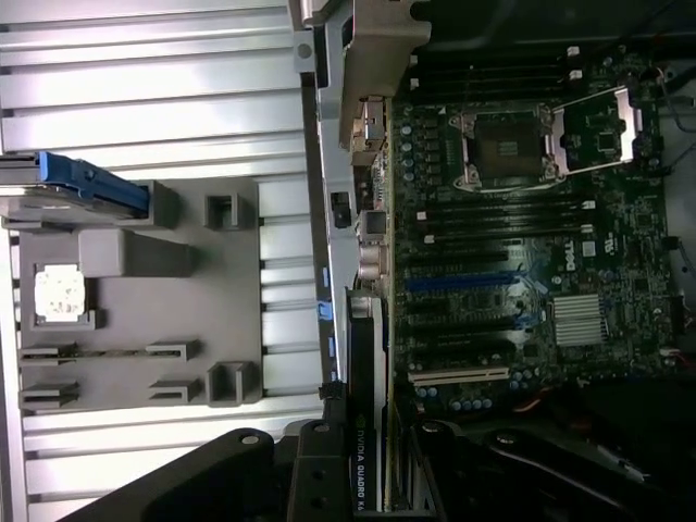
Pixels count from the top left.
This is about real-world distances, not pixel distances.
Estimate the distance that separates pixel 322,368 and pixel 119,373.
Approx. 18.8 cm
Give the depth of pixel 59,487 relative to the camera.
Approx. 39.7 cm
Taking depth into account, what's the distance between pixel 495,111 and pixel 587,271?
Approx. 16.7 cm
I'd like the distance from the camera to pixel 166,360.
Approx. 39.1 cm
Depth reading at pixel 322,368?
Approx. 39.2 cm
